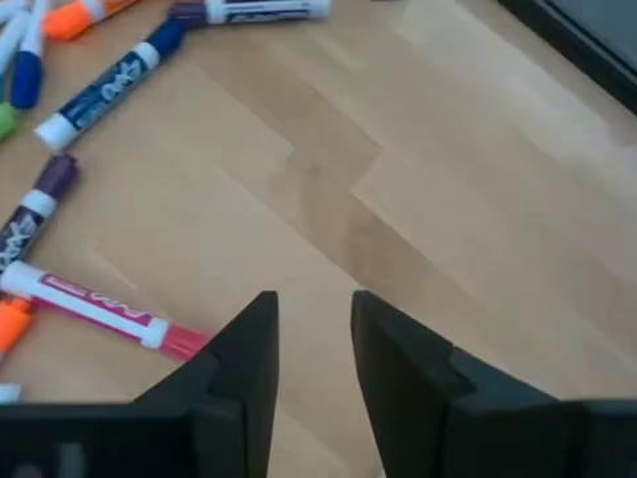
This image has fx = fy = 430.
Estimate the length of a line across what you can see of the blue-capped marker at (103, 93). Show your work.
Real span ≈ 12.2 cm
Edge pixels: (45, 142), (184, 26)
Span in the image = √((184 − 45)² + (142 − 26)²) = 181 px
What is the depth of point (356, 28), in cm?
34.2
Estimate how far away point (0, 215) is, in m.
0.25
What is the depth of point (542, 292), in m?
0.31
